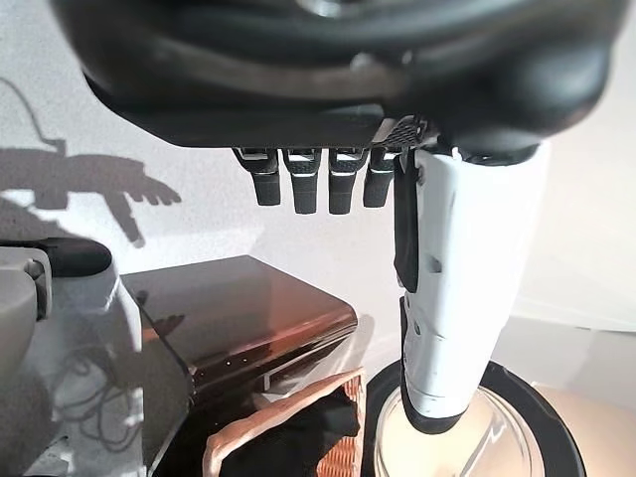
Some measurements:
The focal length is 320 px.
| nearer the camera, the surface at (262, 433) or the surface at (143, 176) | The surface at (262, 433) |
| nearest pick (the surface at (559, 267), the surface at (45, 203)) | The surface at (45, 203) |
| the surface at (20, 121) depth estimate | 19.1 inches |
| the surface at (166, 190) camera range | 24.9 inches |
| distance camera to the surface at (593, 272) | 56.8 inches |
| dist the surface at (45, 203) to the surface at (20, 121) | 5.0 inches |
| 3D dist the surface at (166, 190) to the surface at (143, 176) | 1.9 inches |
